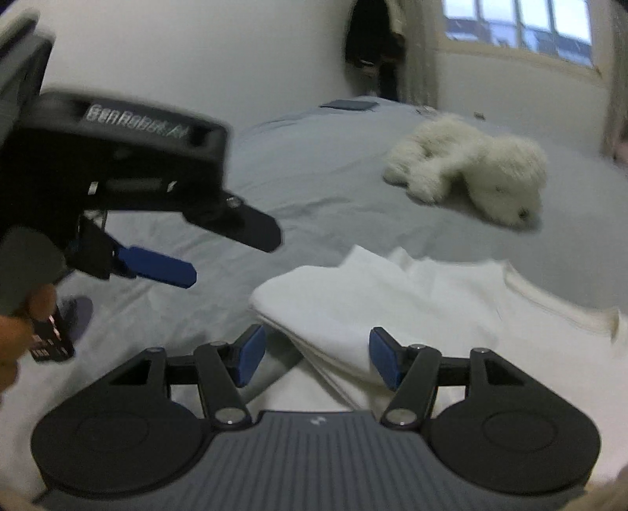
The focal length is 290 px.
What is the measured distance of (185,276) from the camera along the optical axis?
0.580 ft

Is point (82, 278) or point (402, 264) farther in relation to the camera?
point (82, 278)

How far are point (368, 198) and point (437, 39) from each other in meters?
2.259

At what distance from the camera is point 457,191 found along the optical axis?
0.380 metres

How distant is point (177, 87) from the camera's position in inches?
46.38

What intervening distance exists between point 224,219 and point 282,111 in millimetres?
1915

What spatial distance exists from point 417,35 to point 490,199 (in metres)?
2.144

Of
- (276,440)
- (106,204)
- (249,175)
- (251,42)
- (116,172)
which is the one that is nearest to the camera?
(276,440)

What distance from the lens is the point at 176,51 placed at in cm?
107.1

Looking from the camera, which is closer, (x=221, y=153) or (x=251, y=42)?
(x=221, y=153)

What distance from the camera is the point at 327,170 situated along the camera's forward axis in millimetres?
493

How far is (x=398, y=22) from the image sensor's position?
1581 mm

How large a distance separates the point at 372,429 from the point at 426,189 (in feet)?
1.178

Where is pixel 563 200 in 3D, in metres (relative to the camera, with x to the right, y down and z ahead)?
(0.442, -0.109, 0.376)

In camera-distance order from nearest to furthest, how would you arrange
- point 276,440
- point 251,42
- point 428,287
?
point 276,440, point 428,287, point 251,42

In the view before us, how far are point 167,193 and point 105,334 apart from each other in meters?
0.205

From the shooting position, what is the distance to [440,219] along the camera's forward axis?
335mm

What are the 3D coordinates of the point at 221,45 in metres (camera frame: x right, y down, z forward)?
(-0.532, -1.193, 1.227)

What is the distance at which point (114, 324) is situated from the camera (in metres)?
0.224

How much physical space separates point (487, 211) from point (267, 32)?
1.789m

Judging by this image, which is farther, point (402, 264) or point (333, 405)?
point (402, 264)

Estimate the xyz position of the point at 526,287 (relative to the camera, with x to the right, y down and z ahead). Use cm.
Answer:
(18.9, 2.4, 21.4)

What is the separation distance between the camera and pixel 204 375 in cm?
7.2
